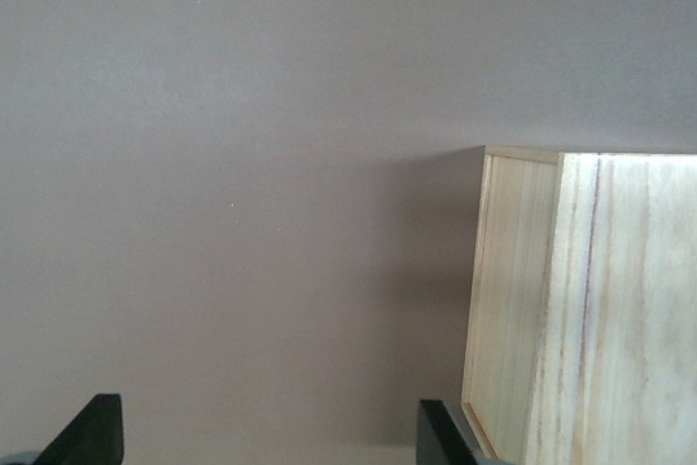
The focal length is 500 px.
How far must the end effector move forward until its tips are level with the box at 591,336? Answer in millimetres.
263 millimetres
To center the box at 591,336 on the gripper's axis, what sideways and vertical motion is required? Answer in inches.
Right: 10.2 inches, down: 1.8 inches
